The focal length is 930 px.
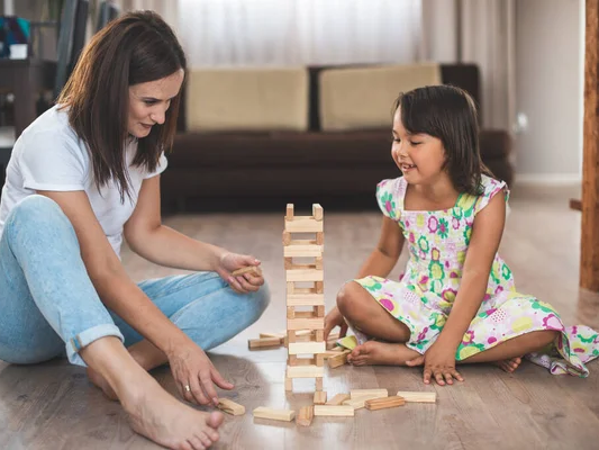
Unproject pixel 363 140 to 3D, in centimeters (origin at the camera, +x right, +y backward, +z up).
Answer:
(31, -444, 40)

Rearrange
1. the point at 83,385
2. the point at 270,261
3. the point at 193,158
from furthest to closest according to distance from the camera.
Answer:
the point at 193,158 > the point at 270,261 > the point at 83,385

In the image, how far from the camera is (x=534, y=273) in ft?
9.33

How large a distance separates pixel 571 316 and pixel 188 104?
303 centimetres

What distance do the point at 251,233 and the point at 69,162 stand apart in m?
2.21

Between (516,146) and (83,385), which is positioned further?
(516,146)

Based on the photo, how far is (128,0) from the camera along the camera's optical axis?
17.1 feet

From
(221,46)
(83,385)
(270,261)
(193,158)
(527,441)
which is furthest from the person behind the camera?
(221,46)

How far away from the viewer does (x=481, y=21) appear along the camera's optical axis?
17.1 ft

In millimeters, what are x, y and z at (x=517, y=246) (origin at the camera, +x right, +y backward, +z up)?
(782, -3345, -79)

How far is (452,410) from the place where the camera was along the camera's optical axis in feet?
5.18

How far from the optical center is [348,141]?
444 centimetres

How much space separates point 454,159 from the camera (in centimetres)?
188

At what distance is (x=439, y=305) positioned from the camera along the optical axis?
6.28 feet

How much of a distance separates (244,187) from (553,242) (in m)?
1.63

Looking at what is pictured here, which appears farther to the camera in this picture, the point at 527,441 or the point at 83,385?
the point at 83,385

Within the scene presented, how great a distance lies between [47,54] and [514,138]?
2668 millimetres

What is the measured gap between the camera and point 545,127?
541 centimetres

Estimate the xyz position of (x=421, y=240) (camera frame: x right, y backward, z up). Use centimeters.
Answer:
(26, -195, -3)

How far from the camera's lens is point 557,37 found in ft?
17.3

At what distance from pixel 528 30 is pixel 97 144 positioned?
415 cm

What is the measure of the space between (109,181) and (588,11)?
1.45m
